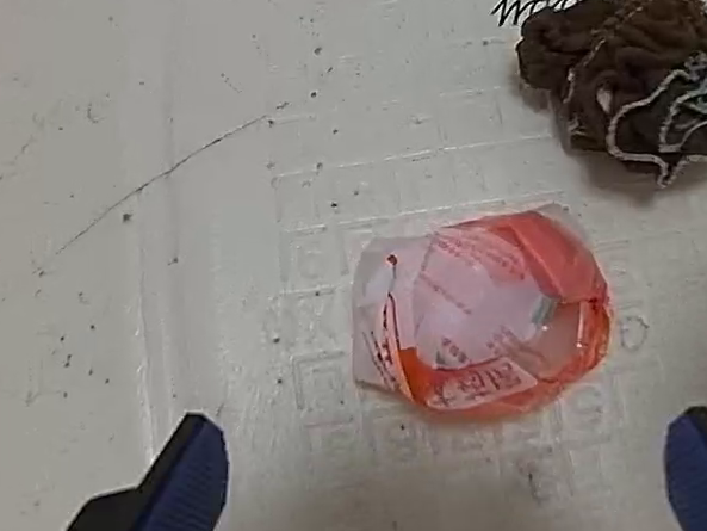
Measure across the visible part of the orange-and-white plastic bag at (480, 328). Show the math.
True size ≈ 6.9 cm
Opposite edges: (464, 222), (494, 415)
Size in pixels = √((494 − 464)² + (415 − 222)²) = 195 px
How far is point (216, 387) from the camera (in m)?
0.276
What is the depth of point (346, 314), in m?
0.286
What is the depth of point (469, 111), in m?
0.313
